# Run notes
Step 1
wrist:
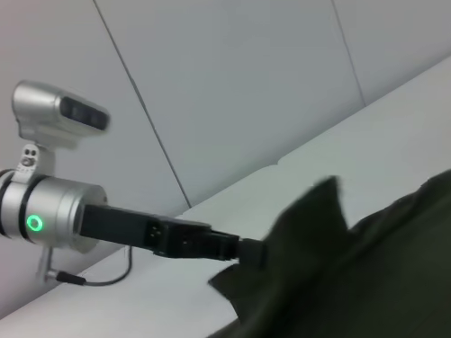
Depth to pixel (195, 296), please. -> 62 cm
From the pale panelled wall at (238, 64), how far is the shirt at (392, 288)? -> 51 cm
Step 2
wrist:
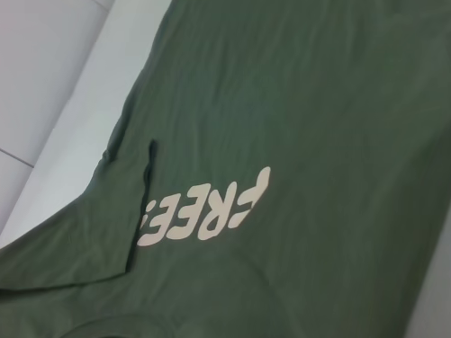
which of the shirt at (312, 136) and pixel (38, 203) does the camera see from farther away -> Pixel (38, 203)
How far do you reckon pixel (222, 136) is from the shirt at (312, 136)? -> 12 cm
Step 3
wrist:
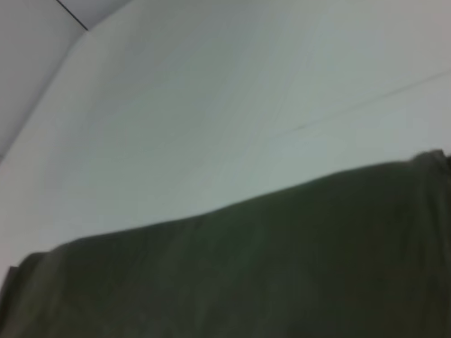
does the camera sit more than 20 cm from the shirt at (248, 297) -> Yes
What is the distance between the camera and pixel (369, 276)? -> 31 cm
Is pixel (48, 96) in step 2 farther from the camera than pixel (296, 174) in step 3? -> Yes
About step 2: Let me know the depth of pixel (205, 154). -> 49 cm
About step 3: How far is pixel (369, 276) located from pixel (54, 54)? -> 102 cm
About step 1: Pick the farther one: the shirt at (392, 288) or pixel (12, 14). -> Pixel (12, 14)
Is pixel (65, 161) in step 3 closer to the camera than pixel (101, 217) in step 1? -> No
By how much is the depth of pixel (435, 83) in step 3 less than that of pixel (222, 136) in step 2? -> 10 cm
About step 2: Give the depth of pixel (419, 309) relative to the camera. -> 29 cm
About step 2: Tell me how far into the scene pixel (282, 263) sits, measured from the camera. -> 35 cm
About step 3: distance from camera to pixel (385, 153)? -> 38 cm
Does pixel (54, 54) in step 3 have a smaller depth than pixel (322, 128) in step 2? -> No
